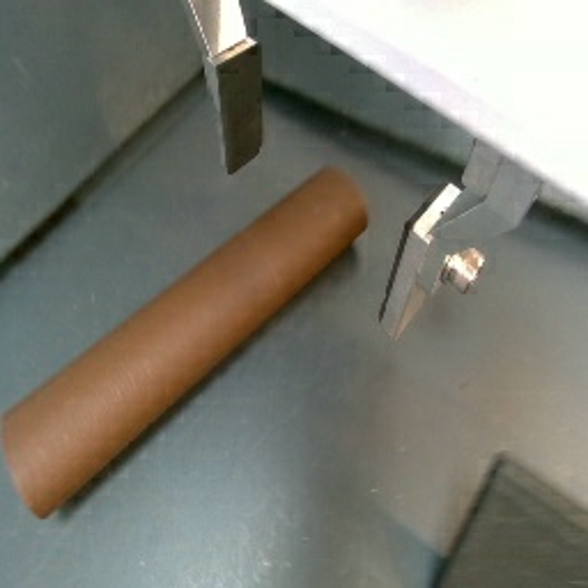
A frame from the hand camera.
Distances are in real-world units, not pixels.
**Question:** The point at <99, 304> from the point at <283, 164>, distance? A rough figure will do. Say it as you would aloud.
**Answer:** Four inches

**Question:** Which has the lower depth value, the point at <104, 249> or the point at <299, 522>?
**Answer:** The point at <299, 522>

**Question:** How far is the point at <99, 304> from me, looking through this camera? A rough figure will do. Say it as you would aloud.
**Answer:** Six inches

